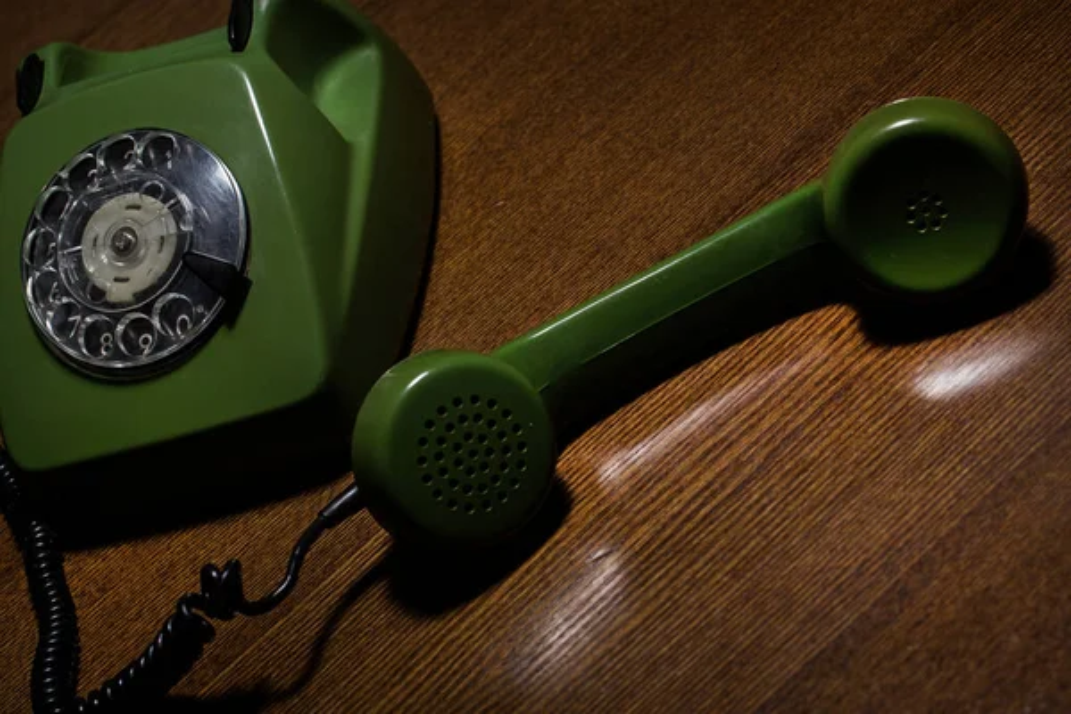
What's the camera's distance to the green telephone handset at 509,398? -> 0.491m
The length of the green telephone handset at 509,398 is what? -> 0.210m
